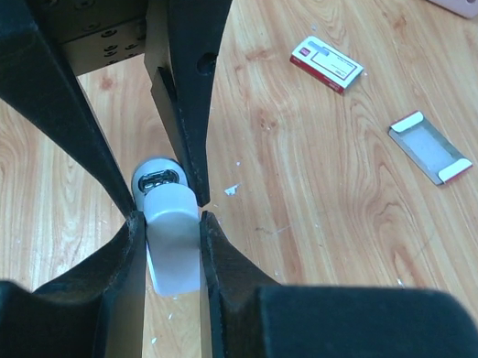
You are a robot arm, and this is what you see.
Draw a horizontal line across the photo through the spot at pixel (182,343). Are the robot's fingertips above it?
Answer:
yep
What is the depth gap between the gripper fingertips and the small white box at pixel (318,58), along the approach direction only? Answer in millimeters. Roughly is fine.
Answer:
258
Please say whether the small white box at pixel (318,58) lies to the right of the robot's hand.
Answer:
yep
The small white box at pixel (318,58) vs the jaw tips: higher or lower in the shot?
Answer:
higher
